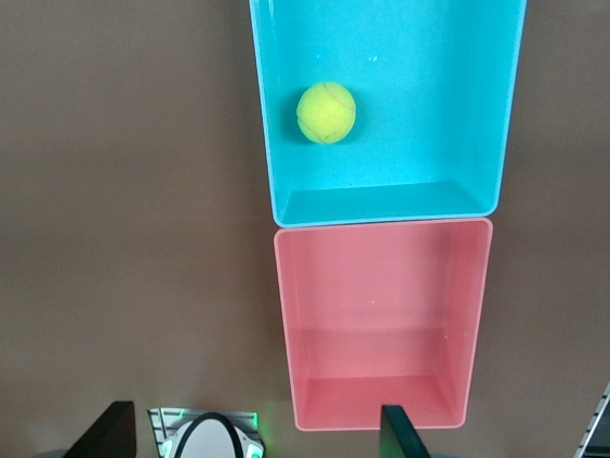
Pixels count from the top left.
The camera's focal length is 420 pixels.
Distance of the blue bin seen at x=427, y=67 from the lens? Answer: 0.471 meters.
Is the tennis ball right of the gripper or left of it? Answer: Right.
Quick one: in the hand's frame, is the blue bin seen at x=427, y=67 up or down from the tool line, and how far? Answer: Up 0.242 meters.
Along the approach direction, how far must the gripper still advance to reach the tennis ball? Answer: 0.304 meters.
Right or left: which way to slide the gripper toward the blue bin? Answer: Right.
